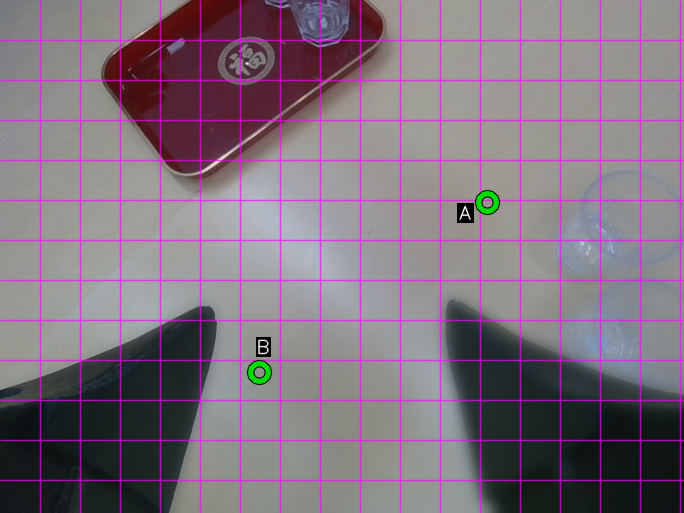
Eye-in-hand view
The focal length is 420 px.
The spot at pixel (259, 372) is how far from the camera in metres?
Approximately 0.327 m.

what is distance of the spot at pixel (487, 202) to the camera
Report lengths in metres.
Somewhere near 0.347 m.

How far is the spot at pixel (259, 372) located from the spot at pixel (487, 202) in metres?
Just about 0.227 m.

